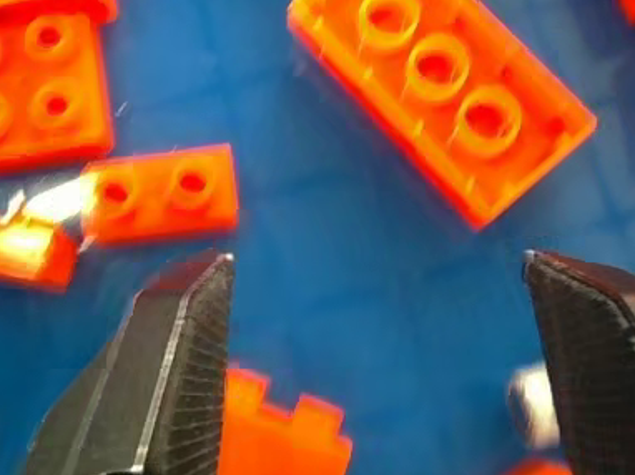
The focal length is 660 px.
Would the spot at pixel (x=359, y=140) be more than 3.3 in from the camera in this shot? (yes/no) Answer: yes
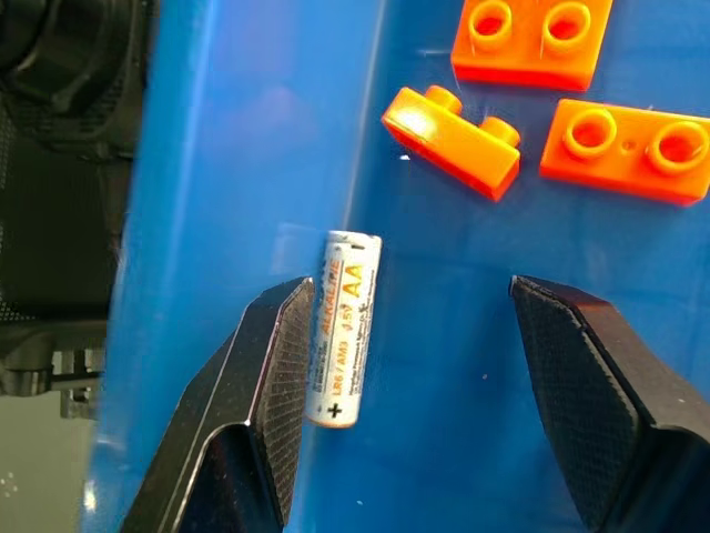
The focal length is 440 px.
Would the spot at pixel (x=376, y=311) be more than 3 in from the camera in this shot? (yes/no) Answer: yes
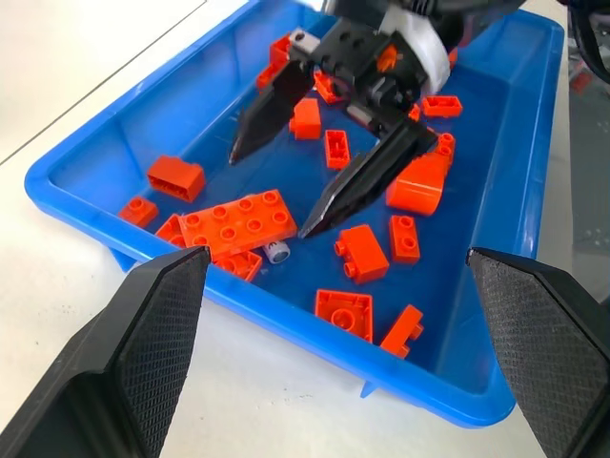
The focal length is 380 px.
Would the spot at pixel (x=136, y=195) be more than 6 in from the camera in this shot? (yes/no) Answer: yes
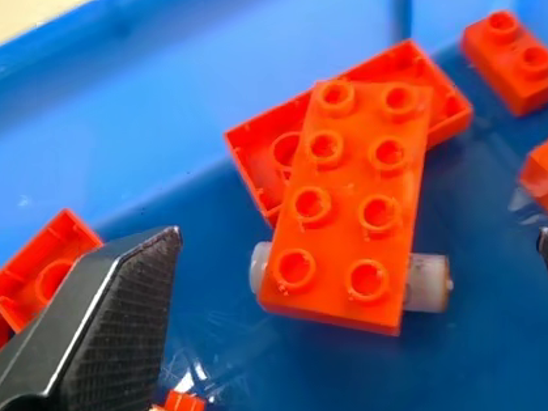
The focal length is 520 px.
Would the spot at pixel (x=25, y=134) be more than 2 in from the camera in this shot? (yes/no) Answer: yes
